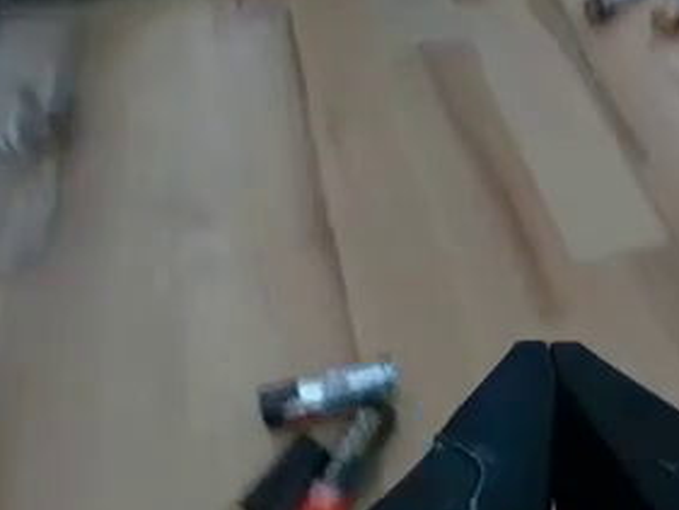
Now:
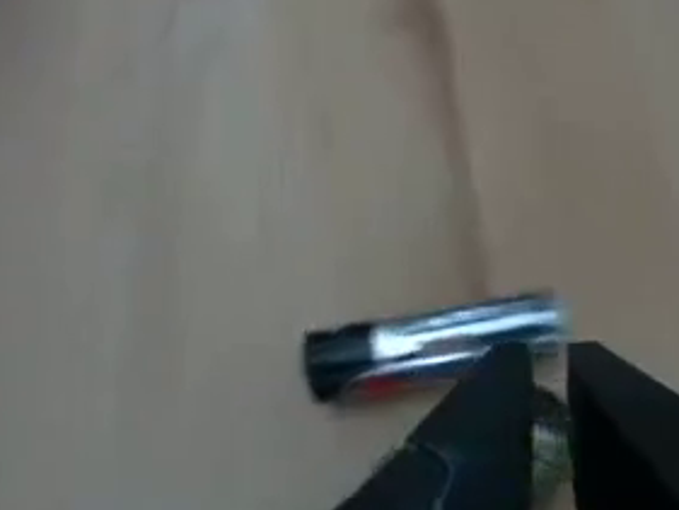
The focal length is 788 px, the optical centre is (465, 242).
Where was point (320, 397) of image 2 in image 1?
[269, 423]
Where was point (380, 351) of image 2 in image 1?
[301, 393]
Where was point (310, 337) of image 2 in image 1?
[261, 388]
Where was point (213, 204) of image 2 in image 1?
[204, 339]
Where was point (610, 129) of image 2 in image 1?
[427, 284]
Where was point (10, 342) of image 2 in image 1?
[80, 421]
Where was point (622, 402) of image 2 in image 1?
on the gripper
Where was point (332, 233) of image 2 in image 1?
[274, 348]
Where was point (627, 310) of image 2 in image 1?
[436, 371]
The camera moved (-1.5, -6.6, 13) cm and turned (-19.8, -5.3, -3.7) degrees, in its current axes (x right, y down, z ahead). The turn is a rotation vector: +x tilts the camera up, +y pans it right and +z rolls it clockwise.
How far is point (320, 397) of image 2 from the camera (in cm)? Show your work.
In image 1: (269, 423)
Lens distortion: small
Corrected for the turn = (269, 423) rotated by (19.8, 5.3, 3.7) degrees = (346, 136)
Shift in y = 136 − 397 = -261 px
Pixels from centre = 136 − 242 = -106 px
Depth = (focal length × move down − pixels from centre × move ahead) / shift = (788 × (-6.6) − (-106) × 13) / (-261) = (-5200.8 − (-1378)) / (-261) = -3822.8 / (-261) = 14.6 cm
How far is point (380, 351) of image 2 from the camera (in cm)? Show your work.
In image 1: (301, 393)
Lens distortion: small
Corrected for the turn = (301, 393) rotated by (19.8, 5.3, 3.7) degrees = (377, 109)
Shift in y = 109 − 351 = -242 px
Pixels from centre = 109 − 242 = -133 px
Depth = (focal length × move down − pixels from centre × move ahead) / shift = (788 × (-6.6) − (-133) × 13) / (-242) = (-5200.8 − (-1729)) / (-242) = -3471.8 / (-242) = 14.3 cm
